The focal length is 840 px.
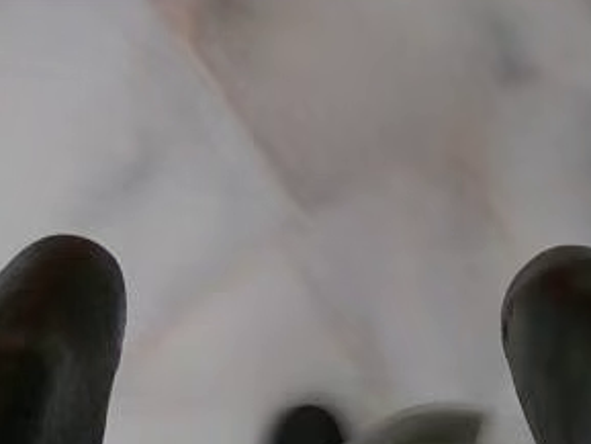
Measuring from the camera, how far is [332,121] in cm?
65.1

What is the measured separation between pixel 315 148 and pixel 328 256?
0.280 ft

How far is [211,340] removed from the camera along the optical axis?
0.624 m

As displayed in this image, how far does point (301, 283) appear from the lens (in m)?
0.633

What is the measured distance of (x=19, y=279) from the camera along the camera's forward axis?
8.9cm

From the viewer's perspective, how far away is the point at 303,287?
632 millimetres

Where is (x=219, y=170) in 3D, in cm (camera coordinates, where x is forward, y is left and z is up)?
(64.3, 6.0, 3.9)

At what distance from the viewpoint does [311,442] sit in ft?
2.009

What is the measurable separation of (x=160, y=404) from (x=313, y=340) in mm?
125

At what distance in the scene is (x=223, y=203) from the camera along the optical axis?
64.0 cm

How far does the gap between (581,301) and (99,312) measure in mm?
53

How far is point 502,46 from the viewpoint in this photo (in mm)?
671

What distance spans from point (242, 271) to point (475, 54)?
0.253 m

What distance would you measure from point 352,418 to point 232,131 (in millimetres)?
238

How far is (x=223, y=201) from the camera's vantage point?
640 mm

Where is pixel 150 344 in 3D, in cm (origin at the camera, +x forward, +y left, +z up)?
(62.3, 11.2, -9.4)

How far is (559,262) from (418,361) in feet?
1.773

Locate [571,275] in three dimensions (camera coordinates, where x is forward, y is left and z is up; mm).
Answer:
(94, -31, -6)
